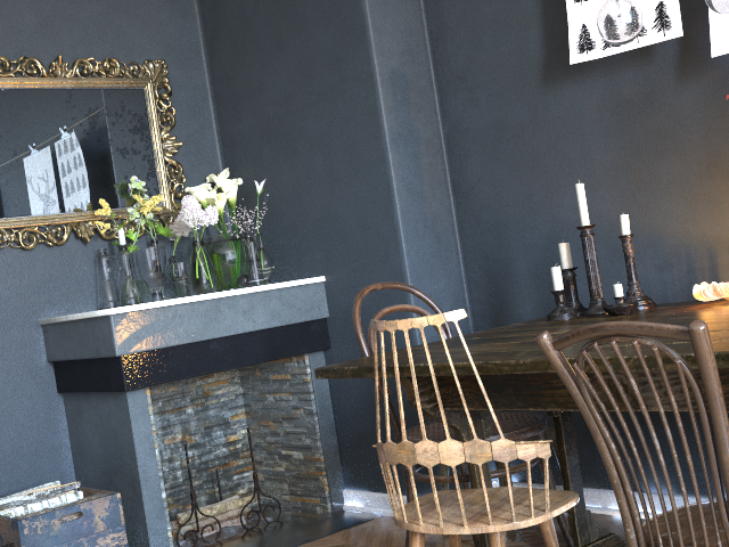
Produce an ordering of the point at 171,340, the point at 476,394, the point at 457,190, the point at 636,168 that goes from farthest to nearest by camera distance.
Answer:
1. the point at 457,190
2. the point at 171,340
3. the point at 636,168
4. the point at 476,394

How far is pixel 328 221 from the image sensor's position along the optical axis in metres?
4.10

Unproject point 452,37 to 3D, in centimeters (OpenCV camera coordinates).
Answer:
(33, -90, 390)

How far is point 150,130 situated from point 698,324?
3201 mm

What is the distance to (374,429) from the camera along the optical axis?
404cm

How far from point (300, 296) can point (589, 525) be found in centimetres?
151

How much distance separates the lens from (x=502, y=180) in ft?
12.5

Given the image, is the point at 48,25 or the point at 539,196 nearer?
the point at 539,196

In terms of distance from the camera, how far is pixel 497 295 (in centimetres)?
388

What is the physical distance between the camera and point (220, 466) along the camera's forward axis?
4401mm

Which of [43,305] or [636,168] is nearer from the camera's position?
[636,168]

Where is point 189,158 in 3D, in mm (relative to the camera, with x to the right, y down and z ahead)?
(-787, -515, 4508)

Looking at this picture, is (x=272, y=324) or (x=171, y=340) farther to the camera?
(x=272, y=324)

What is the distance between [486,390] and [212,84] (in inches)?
98.9

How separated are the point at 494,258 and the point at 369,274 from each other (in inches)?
19.0

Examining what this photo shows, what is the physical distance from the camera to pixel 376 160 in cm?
385

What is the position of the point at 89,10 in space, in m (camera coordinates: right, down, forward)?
(-1.17, -1.12, 4.25)

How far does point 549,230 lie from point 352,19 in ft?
3.58

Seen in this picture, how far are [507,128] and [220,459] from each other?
1895mm

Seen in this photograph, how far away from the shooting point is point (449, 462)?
87.7 inches

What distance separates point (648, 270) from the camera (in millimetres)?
3389

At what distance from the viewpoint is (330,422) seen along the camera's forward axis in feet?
13.7

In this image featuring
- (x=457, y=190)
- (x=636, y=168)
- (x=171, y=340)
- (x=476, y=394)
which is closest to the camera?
(x=476, y=394)
